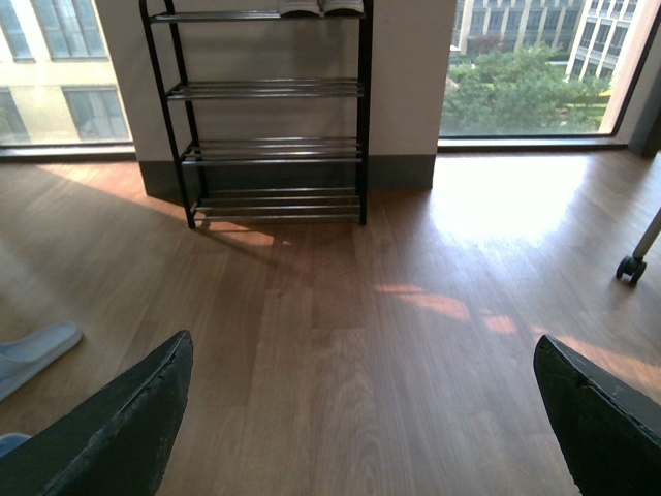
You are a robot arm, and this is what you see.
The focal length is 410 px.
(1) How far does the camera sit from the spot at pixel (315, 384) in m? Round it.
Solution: The scene depth at the spot at pixel (315, 384) is 0.70 m.
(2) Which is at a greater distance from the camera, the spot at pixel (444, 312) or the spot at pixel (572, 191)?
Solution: Of the spot at pixel (444, 312) and the spot at pixel (572, 191), the more distant from the viewpoint is the spot at pixel (572, 191).
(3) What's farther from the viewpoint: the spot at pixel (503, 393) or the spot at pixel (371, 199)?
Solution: Of the spot at pixel (503, 393) and the spot at pixel (371, 199), the more remote from the camera is the spot at pixel (371, 199).
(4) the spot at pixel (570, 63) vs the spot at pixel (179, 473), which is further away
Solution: In terms of distance to the camera, between the spot at pixel (570, 63) and the spot at pixel (179, 473) the larger belongs to the spot at pixel (570, 63).
